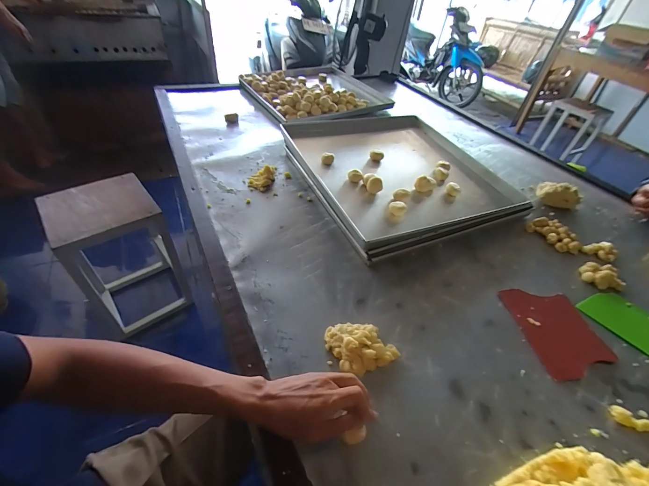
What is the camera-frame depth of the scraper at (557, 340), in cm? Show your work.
Opposite edges: (519, 289), (581, 378)
Physical size across the view ≈ 19.7 cm
Size in the image = √((581 - 519)² + (378 - 289)²) = 108 px
Focal length ≈ 300 px
Depth = focal length × physical size / size in the image = 300 × 19.7 / 108 = 54.7 cm
